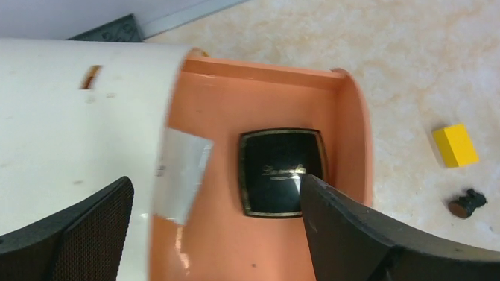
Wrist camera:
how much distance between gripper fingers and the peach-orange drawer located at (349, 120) About 11.8 centimeters.
